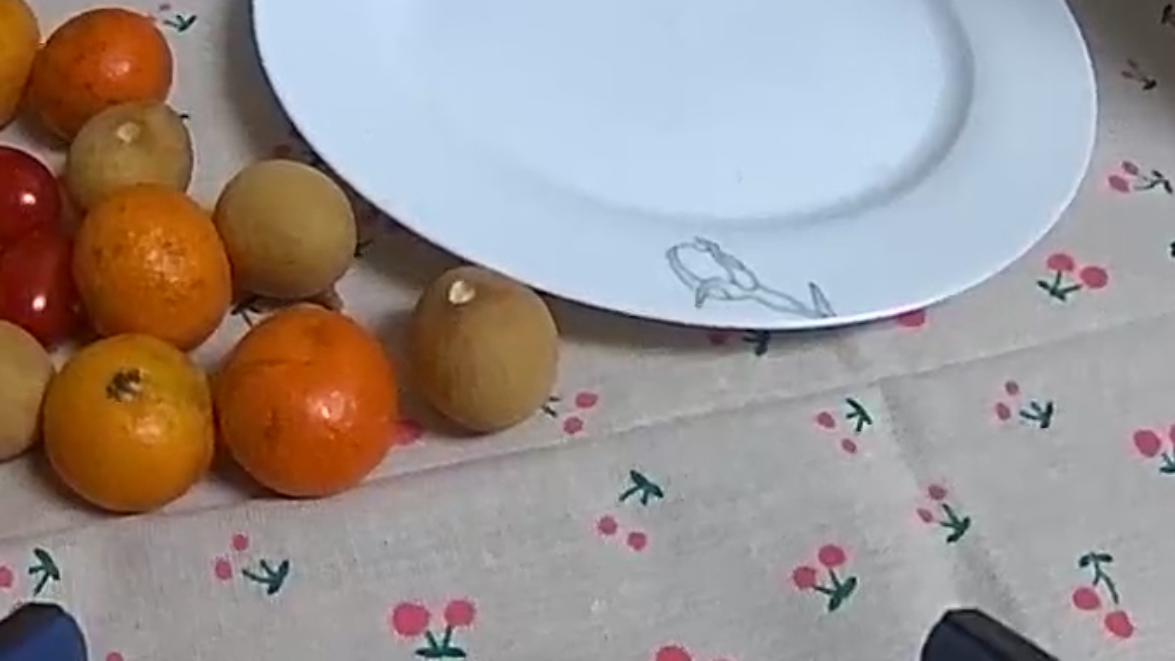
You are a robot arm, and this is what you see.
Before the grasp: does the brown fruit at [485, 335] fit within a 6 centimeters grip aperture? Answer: yep
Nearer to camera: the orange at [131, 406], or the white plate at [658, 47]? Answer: orange
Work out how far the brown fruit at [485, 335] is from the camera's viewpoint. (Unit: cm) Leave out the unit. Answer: 22.8
